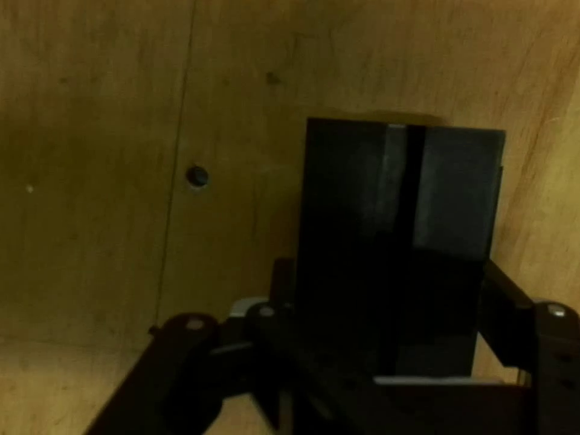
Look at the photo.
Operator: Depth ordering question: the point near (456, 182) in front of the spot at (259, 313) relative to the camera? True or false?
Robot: false
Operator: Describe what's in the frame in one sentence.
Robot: A dark rectangular object with a lengthwise groove or stripe sits between the black gripper fingers, over a wooden surface with a small round hole in it.
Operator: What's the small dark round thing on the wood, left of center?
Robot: a hole in the wood
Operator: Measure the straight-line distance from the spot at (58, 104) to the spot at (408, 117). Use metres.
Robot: 0.13 meters
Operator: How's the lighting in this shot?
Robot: dim, with a yellowish cast
